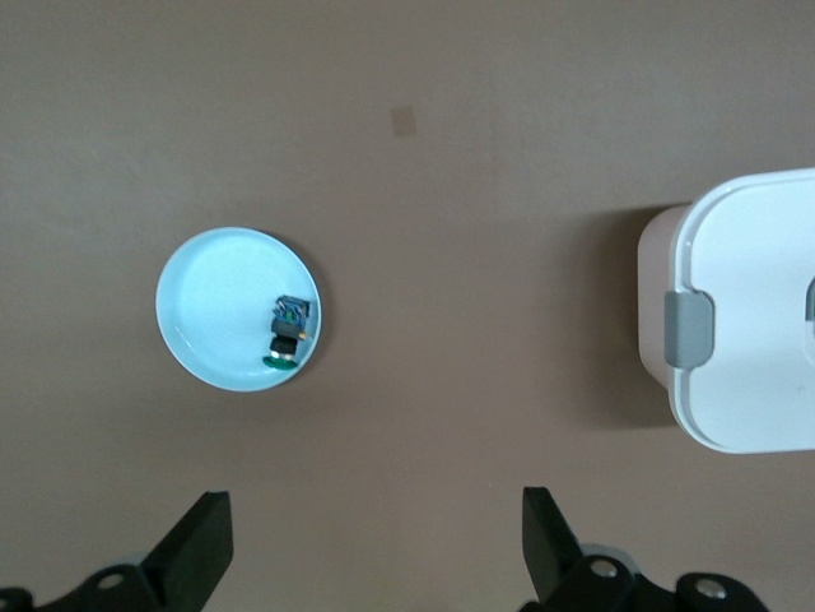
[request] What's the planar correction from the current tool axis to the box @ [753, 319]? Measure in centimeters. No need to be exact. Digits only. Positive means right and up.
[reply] [29, 4]
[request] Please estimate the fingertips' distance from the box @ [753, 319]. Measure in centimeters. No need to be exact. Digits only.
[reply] 38
